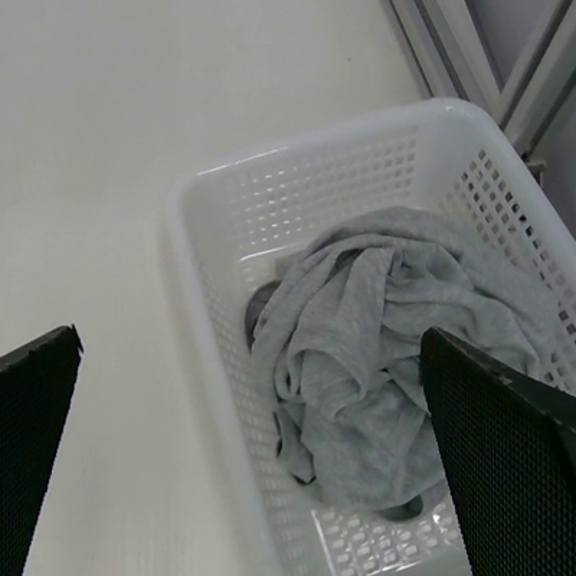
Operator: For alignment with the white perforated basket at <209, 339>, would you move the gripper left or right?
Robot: left
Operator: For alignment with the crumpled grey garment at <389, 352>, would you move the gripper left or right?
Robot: right
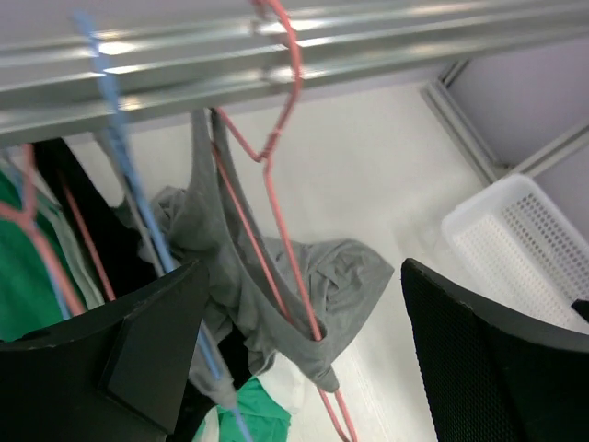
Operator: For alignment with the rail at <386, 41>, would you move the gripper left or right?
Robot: right
